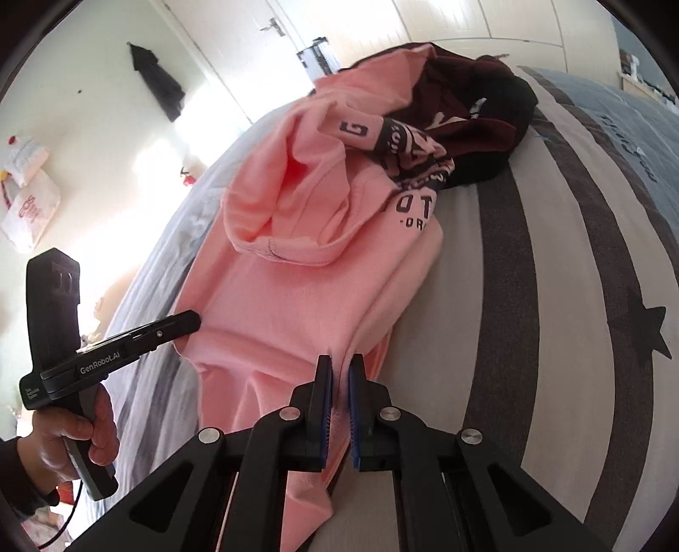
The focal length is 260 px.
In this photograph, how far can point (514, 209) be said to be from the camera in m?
0.178

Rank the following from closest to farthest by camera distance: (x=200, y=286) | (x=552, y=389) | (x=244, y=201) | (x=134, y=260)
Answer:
1. (x=552, y=389)
2. (x=244, y=201)
3. (x=200, y=286)
4. (x=134, y=260)

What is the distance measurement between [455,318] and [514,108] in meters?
0.271

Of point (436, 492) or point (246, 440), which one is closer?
point (436, 492)

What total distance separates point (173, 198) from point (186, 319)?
1926 millimetres

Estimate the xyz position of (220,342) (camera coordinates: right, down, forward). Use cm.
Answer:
(-8.8, 3.4, 17.7)

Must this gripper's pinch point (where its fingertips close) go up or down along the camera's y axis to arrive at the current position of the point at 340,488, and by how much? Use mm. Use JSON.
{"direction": "down", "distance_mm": 80}

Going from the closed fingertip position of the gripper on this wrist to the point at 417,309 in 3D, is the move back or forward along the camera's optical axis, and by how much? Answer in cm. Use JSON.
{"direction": "forward", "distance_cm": 4.3}

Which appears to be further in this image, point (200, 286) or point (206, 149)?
point (206, 149)

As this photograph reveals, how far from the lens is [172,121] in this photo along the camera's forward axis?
137.6cm

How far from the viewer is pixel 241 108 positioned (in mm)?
1845

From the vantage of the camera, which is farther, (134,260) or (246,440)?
(134,260)

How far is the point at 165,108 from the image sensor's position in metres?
1.270

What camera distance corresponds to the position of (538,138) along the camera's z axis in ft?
0.679

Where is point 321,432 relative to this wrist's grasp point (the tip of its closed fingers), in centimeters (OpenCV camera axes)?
(-0.7, 0.5, -5.6)

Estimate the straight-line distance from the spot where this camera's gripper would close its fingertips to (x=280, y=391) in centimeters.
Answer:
4.2

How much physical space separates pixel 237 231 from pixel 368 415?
14.0 centimetres

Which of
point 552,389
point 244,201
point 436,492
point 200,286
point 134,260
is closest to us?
point 436,492

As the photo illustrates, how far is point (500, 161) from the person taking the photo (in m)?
0.202

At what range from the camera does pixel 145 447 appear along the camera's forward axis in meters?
0.200

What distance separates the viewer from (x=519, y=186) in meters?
0.186

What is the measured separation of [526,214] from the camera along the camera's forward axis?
0.560ft

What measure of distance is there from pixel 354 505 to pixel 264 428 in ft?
0.330

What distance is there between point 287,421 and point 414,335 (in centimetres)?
11.1

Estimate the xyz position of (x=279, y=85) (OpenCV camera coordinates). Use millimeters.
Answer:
(-484, -1695, 1573)

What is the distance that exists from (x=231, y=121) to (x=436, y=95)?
7.893 feet

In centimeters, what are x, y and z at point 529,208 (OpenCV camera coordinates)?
(16.1, -7.4, 17.2)
